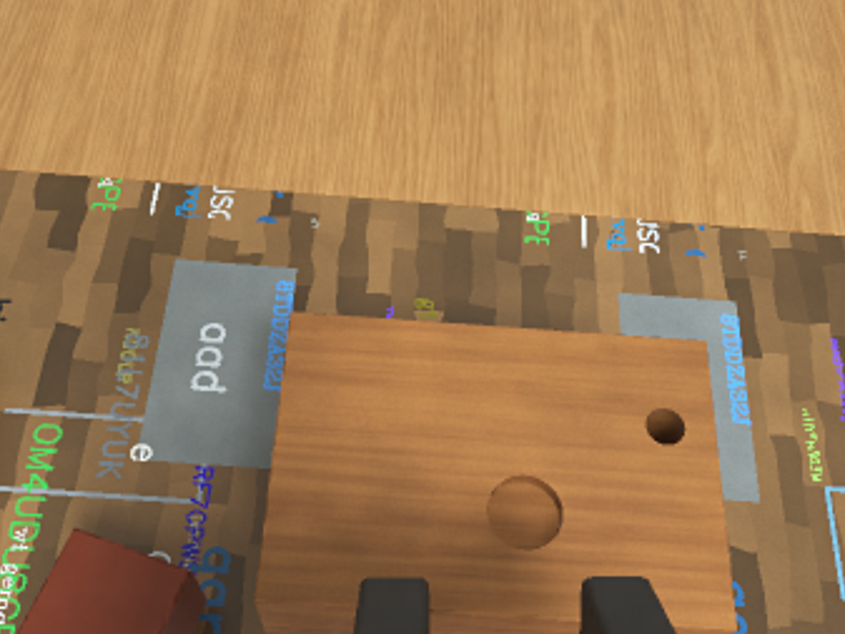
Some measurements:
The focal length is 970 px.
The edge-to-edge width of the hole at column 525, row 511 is 1.8 centimeters.
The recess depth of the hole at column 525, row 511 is 0.5 centimeters.
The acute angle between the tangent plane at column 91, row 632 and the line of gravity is 90°.
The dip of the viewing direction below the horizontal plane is 60°.
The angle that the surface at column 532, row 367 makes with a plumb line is 90°.
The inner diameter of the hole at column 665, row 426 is 1.0 centimeters.
